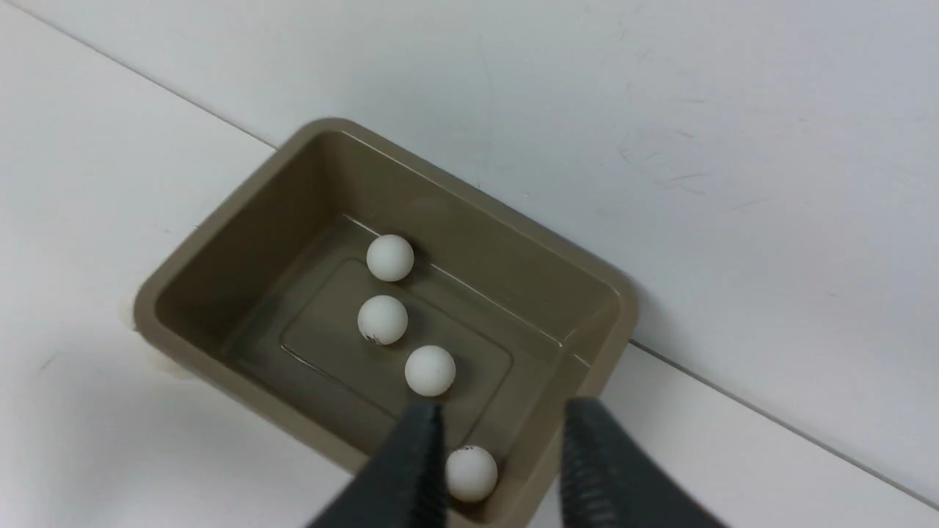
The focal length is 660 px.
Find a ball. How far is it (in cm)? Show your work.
Pixel: (389, 257)
Endpoints: (366, 258), (414, 258)
Apparent size = 414 - 366 = 48 px
Real size ≈ 4.0 cm
Distance from the camera = focal length * real size / apparent size = 660 * 4.0 / 48 = 55.0 cm
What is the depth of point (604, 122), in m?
0.412
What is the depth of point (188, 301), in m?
0.480
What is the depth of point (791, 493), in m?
0.545
